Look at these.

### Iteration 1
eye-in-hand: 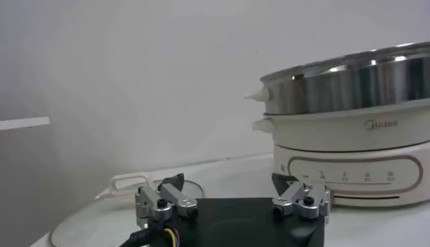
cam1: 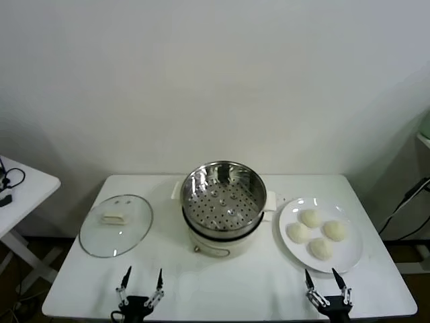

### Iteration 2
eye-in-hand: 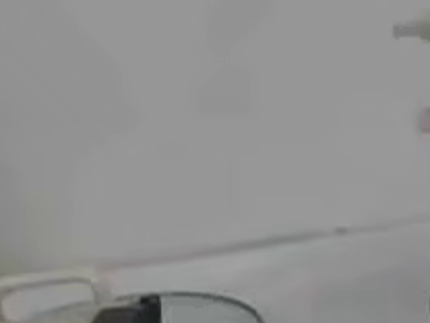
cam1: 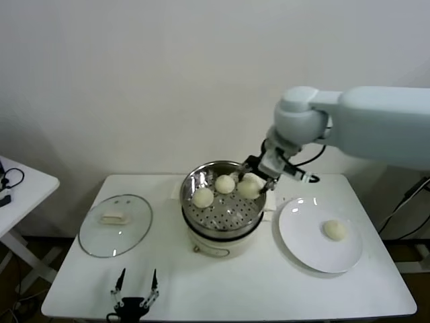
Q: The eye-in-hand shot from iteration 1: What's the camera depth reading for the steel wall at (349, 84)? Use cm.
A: 29.3
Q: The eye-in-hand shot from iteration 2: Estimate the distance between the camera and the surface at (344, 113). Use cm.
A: 70.8
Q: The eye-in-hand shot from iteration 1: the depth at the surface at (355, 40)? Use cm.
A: 69.3
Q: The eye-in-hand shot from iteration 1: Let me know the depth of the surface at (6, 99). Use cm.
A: 70.1
